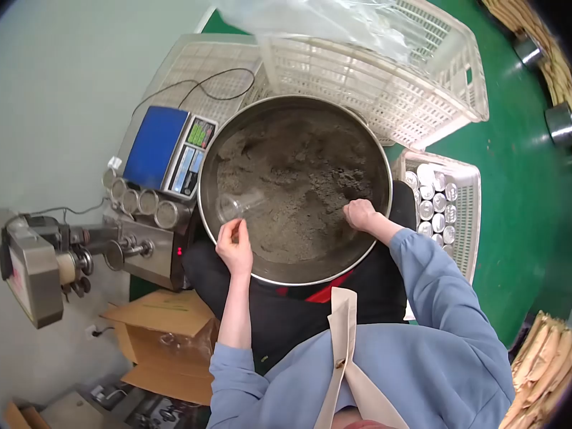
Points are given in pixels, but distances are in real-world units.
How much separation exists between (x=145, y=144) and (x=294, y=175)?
0.52 m

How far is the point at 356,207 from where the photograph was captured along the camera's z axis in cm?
57.8

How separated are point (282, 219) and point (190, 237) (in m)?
0.38

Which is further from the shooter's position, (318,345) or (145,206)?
(145,206)

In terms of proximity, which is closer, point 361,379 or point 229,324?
point 361,379

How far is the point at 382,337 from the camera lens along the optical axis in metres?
0.28

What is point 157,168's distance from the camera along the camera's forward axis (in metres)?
0.59

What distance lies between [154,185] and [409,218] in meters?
0.74

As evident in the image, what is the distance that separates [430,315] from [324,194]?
0.53m

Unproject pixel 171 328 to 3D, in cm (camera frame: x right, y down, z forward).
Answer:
(-30.8, 30.9, 48.4)

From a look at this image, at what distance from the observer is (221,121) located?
713 mm

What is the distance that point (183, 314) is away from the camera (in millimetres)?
574

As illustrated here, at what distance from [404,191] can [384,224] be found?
0.486ft

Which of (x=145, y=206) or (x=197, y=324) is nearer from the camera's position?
(x=197, y=324)

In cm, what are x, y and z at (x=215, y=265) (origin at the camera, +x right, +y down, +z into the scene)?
(-17.2, 12.4, 51.2)

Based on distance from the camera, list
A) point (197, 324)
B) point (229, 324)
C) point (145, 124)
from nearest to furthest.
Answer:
point (229, 324), point (197, 324), point (145, 124)

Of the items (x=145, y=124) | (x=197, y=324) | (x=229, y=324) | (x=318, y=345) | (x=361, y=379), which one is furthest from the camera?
(x=145, y=124)

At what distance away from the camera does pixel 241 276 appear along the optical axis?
1.525 ft

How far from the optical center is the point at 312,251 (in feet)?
2.83

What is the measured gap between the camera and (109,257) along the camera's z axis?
53.7 centimetres

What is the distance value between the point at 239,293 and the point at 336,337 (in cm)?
22.9

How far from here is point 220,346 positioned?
411mm

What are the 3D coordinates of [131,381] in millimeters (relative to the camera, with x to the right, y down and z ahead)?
(-628, 694, 548)
